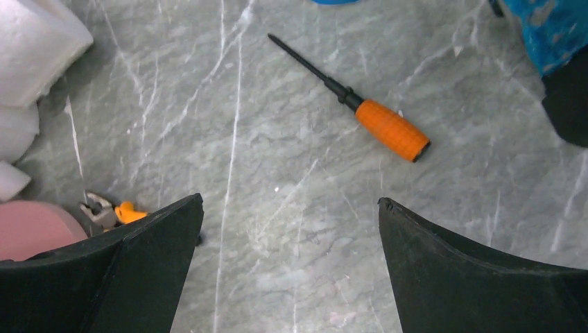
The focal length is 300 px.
Query: What is the depth value of the spot at <173, 234>?
A) 11.7 centimetres
B) 23.8 centimetres
Result: A)
Query: Depth of the spot at <547, 123> from the viewer?
A) 6.4 centimetres
B) 3.3 centimetres
C) 12.4 centimetres
D) 23.9 centimetres
Result: D)
Query: Could you work out the distance between the spot at <145, 57> and the spot at <66, 222>?
A) 19.0 centimetres
B) 38.9 centimetres
Result: A)
Query: please estimate depth for the spot at <66, 222>
A) 50.0 centimetres
B) 17.6 centimetres
C) 29.7 centimetres
Result: C)
Query: Looking at this photo, what's the depth of the spot at <522, 24>?
A) 50.9 centimetres
B) 10.7 centimetres
C) 18.0 centimetres
D) 30.3 centimetres
Result: C)
Query: does the camera sit more than 59 centimetres from the spot at <230, 176>
A) Yes
B) No
Result: B)
